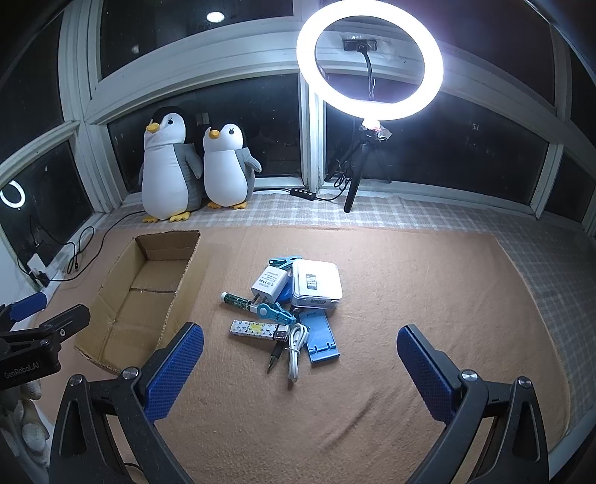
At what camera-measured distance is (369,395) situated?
0.230 m

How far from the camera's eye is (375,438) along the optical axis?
189 millimetres

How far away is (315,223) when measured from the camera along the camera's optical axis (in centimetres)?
48.6

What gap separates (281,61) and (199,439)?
0.661 m

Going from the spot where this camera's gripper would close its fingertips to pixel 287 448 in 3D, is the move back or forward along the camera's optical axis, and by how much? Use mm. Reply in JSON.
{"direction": "forward", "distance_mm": 59}

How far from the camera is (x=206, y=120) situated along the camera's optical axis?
50.0 cm

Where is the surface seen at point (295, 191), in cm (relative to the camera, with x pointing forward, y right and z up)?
(57.6, -0.8, 17.1)

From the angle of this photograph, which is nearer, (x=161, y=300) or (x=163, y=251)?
(x=161, y=300)

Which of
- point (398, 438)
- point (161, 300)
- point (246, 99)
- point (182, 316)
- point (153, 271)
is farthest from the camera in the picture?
point (246, 99)

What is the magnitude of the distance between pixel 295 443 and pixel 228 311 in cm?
21.0

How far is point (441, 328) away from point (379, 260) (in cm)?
16.4

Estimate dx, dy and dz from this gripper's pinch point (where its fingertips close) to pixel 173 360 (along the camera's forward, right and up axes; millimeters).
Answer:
(-52, -52, -5)

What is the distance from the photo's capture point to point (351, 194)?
497mm

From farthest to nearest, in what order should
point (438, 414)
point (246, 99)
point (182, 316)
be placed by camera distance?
1. point (246, 99)
2. point (182, 316)
3. point (438, 414)

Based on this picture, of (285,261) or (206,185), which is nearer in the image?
(285,261)

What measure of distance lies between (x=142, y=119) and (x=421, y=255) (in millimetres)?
822

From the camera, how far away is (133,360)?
250 millimetres

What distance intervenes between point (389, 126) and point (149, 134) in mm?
601

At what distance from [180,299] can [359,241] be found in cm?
33.0

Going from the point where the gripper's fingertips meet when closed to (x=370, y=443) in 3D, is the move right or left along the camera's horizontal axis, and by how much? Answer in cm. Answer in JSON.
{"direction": "right", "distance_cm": 7.8}

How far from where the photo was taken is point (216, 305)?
0.335m

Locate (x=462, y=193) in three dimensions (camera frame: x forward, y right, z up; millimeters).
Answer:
(567, 509, 203)

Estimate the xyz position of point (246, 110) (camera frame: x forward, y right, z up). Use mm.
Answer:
(488, -134, 376)

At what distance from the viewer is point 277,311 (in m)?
0.294

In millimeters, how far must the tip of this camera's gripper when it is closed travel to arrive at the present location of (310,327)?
182

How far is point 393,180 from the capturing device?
588 mm
